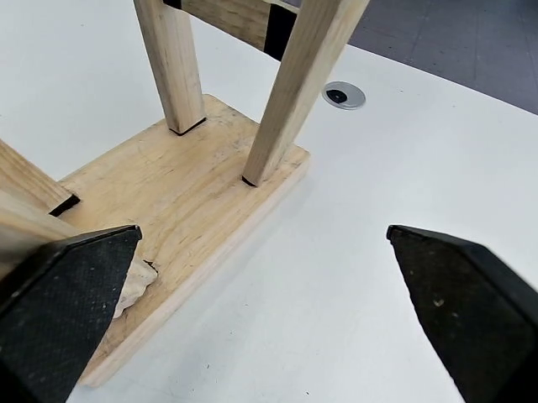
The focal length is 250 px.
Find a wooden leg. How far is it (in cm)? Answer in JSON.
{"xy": [165, 25], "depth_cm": 17.1}
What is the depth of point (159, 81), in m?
0.20
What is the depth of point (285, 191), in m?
0.24
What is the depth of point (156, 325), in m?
0.17
